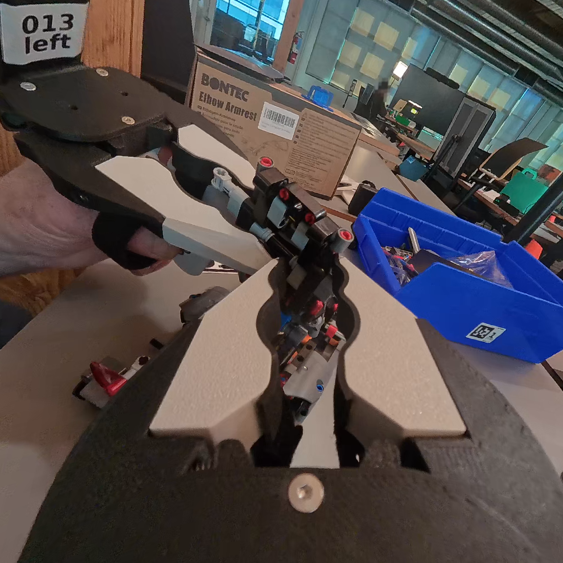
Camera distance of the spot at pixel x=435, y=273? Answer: 28.7 cm
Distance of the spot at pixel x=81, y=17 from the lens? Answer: 15.7 cm
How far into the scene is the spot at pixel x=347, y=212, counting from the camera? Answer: 58.8 cm
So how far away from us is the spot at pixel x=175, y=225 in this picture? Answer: 14.5 cm
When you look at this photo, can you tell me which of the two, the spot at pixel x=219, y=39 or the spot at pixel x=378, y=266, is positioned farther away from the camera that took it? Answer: the spot at pixel x=219, y=39
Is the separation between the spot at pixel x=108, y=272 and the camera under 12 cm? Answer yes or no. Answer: no
